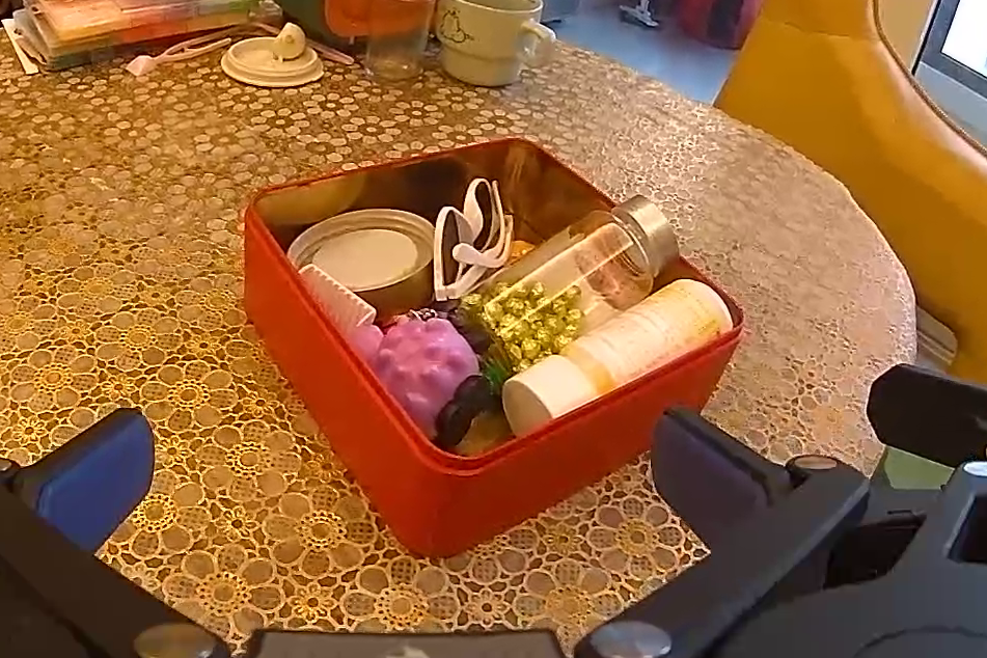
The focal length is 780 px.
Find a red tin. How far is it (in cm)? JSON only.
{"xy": [474, 471], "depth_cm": 26.2}
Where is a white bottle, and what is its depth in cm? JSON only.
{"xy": [620, 352], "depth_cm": 31.5}
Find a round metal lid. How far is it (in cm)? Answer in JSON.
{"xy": [365, 253], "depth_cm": 38.9}
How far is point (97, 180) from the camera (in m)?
0.48
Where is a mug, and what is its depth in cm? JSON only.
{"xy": [490, 30], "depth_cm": 62.0}
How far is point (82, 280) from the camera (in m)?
0.40
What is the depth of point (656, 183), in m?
0.56
